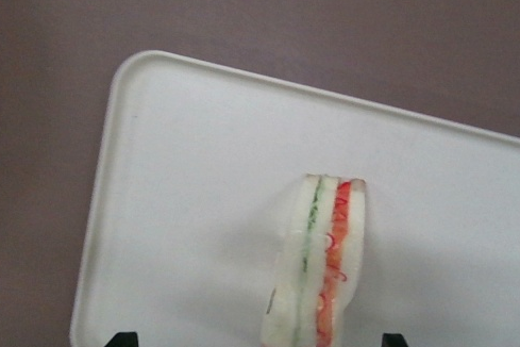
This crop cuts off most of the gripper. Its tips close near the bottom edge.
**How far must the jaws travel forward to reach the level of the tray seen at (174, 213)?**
Close to 17.1 cm.

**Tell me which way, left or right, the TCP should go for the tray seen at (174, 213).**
The tray seen at (174, 213)? left.

